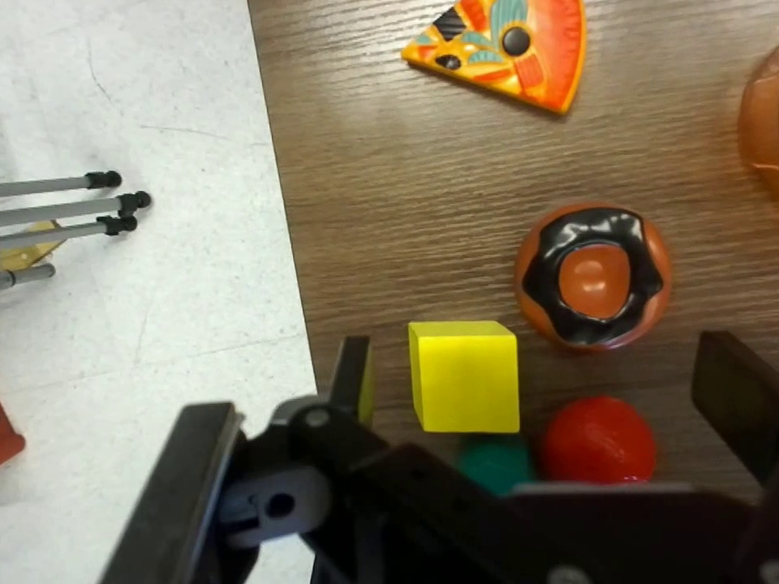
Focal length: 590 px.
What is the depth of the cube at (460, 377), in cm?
23.9
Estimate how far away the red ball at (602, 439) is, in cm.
22.0
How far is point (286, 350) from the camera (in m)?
1.03
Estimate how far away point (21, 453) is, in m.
1.14
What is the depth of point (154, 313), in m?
1.06
